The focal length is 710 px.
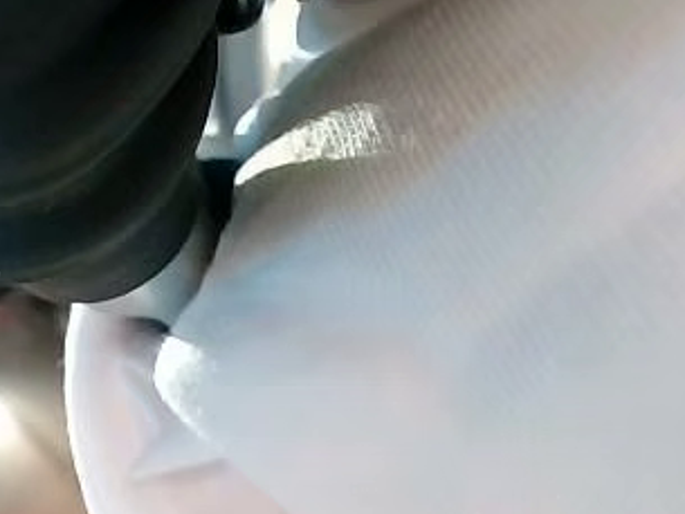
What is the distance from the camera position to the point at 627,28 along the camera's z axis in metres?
0.093

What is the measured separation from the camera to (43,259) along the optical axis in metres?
0.068

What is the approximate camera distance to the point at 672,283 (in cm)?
9.4

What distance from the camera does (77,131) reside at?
2.26 inches

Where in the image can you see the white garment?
[627,335]

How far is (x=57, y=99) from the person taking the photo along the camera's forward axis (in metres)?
0.055

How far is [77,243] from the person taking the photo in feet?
0.224
